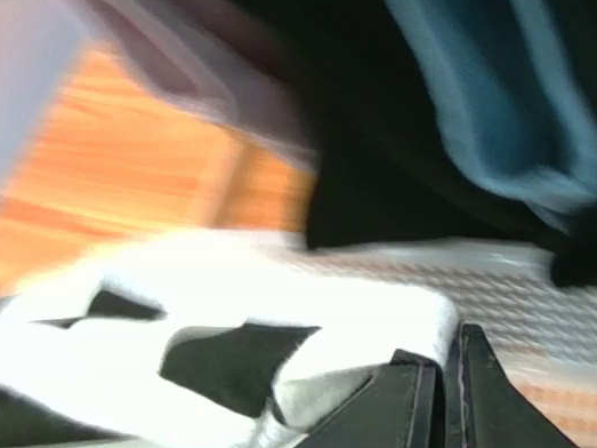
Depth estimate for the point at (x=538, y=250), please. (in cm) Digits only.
38.6
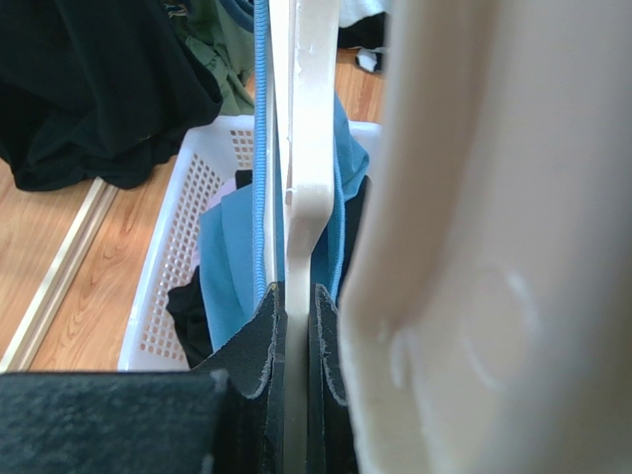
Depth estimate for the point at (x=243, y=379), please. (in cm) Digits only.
7.1
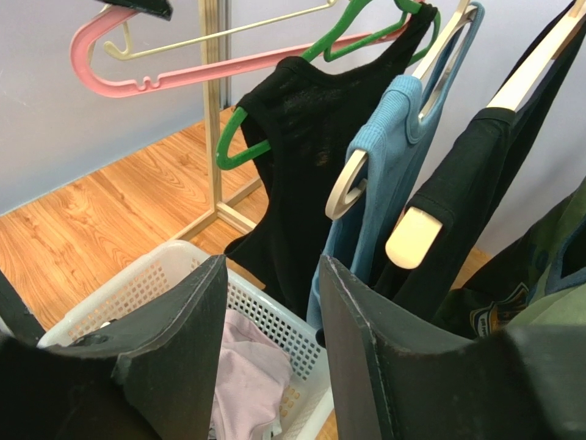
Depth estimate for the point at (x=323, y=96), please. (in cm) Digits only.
34.7
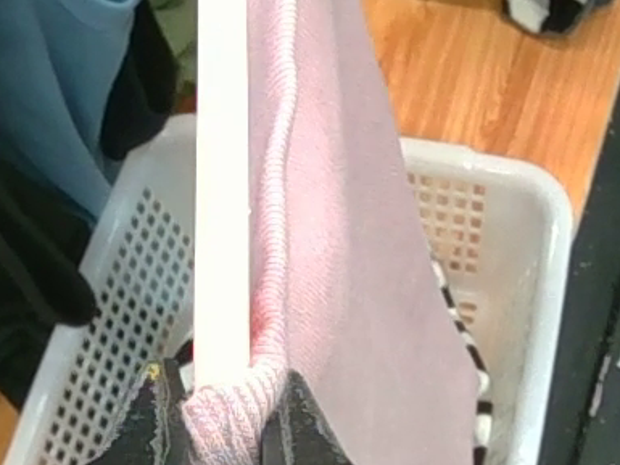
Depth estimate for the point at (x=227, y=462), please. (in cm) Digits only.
10.4
